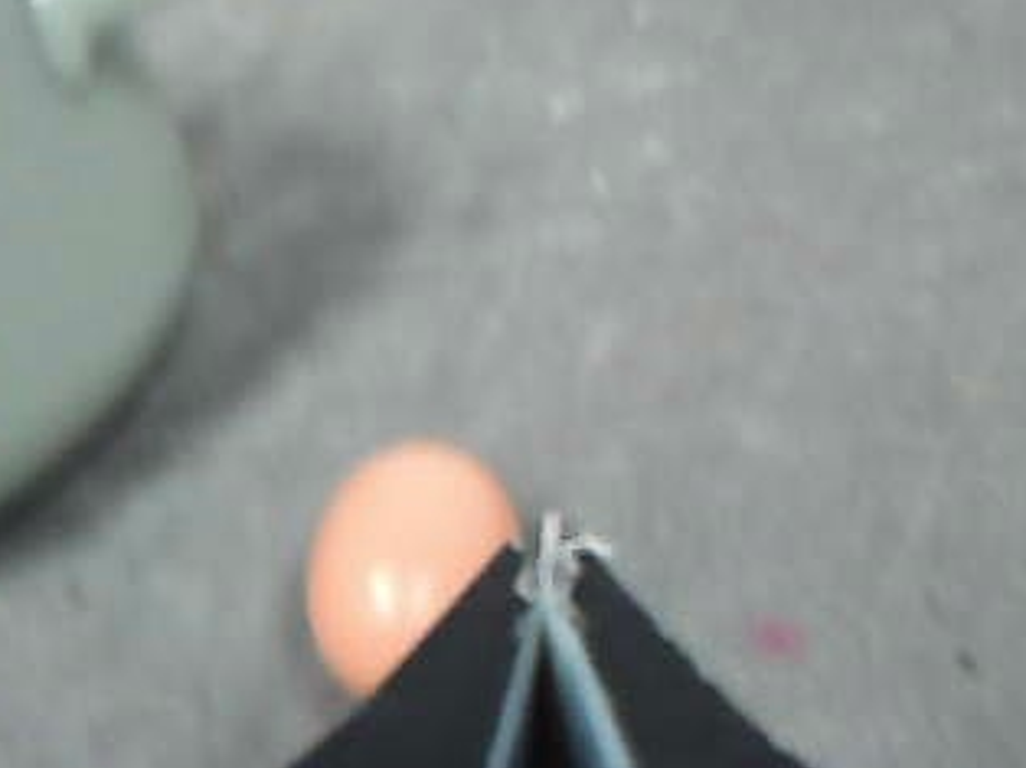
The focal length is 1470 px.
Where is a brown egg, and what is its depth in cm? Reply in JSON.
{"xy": [419, 511], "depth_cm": 29.1}
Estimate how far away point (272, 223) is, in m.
0.478
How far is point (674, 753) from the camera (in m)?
0.092
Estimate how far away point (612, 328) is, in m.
0.400
